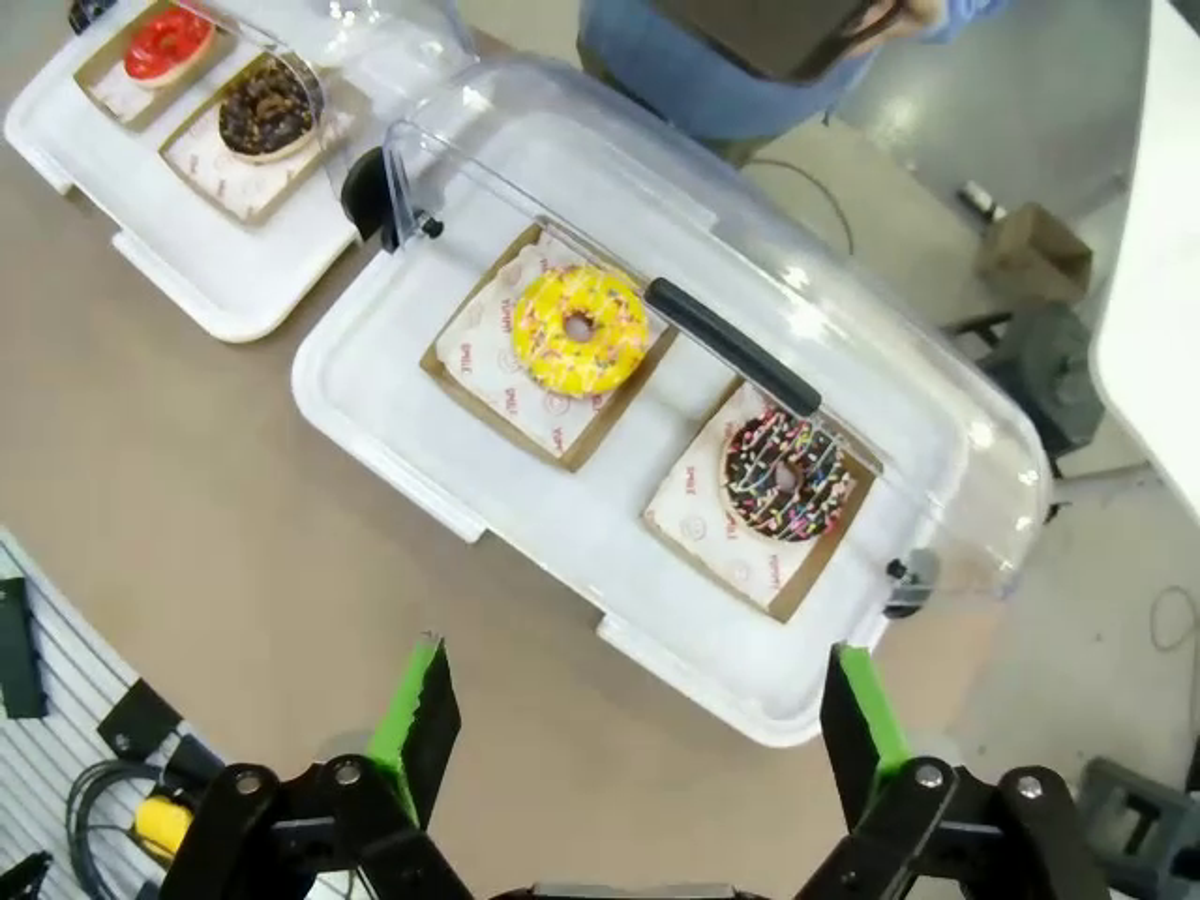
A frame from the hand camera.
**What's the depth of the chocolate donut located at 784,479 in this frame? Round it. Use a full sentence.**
The estimated depth of the chocolate donut located at 784,479 from the camera is 46 centimeters.

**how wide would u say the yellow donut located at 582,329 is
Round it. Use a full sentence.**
A gripper closing on the yellow donut located at 582,329 needs an opening of about 9 centimeters.

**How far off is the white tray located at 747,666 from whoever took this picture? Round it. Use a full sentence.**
Seen from the camera, the white tray located at 747,666 lies at a depth of 47 centimeters.

